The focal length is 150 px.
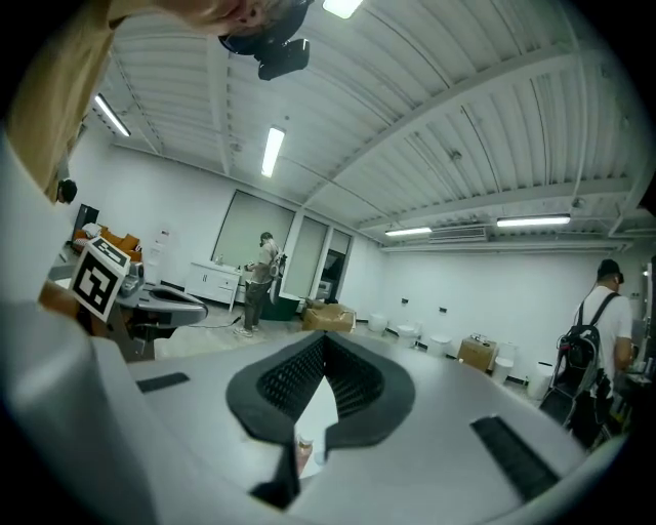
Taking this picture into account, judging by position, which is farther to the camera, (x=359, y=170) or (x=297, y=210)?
(x=297, y=210)

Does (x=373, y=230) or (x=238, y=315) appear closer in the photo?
(x=238, y=315)

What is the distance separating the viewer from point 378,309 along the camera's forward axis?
182.69 inches

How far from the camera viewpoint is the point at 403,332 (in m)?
3.06

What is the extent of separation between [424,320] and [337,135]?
13.676ft

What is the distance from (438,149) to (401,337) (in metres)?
3.55

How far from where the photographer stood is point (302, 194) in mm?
3450

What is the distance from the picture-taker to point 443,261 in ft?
10.89

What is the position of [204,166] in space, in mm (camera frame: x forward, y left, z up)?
(2598, 2717, 2032)

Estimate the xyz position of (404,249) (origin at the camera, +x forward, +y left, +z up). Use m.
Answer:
(4.117, -2.185, 0.243)

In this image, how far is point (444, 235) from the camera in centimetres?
282.3

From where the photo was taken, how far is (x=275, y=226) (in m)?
3.68

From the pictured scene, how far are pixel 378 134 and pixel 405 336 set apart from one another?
146.59 inches

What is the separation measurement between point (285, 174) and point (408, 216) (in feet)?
8.49

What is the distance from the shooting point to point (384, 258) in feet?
16.32

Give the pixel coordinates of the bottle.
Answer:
(302, 451)

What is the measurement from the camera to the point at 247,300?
210.2cm

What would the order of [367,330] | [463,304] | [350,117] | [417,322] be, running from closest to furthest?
1. [350,117]
2. [463,304]
3. [417,322]
4. [367,330]
